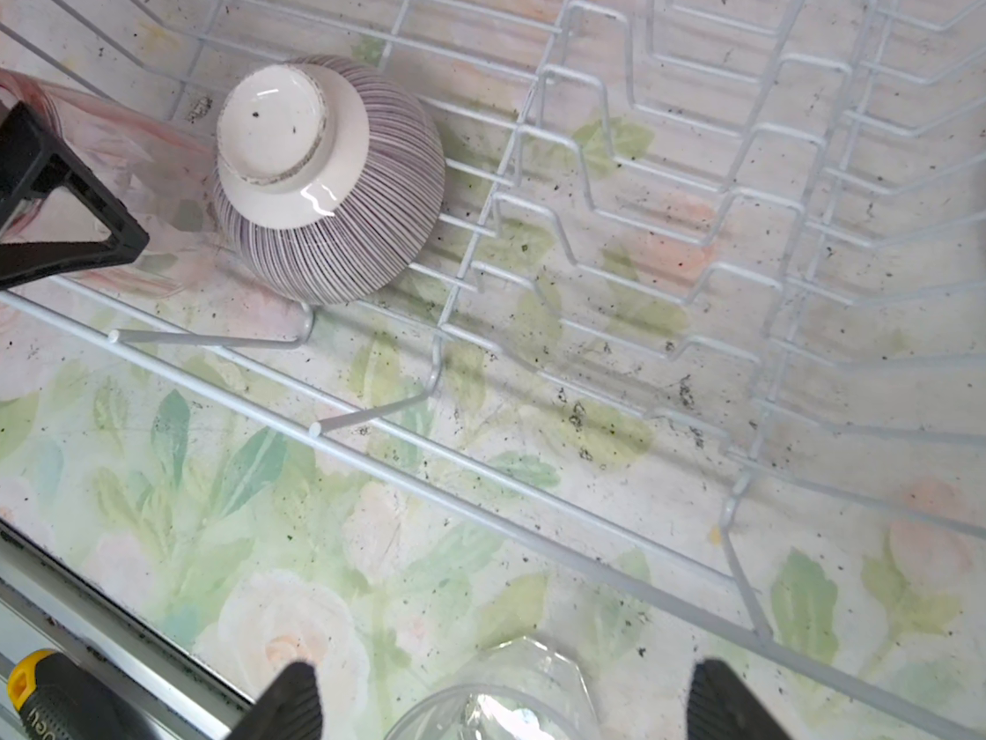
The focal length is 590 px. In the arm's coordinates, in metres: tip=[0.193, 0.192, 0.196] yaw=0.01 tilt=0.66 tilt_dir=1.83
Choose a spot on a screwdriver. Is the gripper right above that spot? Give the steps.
Screwdriver: pixel (89, 730)
Where the gripper would land: (571, 540)
Offset right in the picture ~ -0.229 m
Offset up in the picture ~ -0.083 m
Picture right, in the arm's axes = (cos(yaw), sin(yaw)) = (cos(0.01), sin(0.01)) = (1.000, 0.010)
Picture up, in the arm's axes = (-sin(yaw), cos(yaw)) = (-0.010, 1.000)
Move = offset right * picture right + offset up * picture up = -0.229 * (1.000, 0.010) + (-0.083) * (-0.010, 1.000) = (-0.228, -0.085) m
Target = tip + move = (0.193, 0.192) + (-0.228, -0.085) = (-0.035, 0.107) m
Length of the move = sqrt((-0.228)**2 + (-0.085)**2) = 0.243 m
Lined up (within 0.02 m)? 0.243 >= 0.02, so no
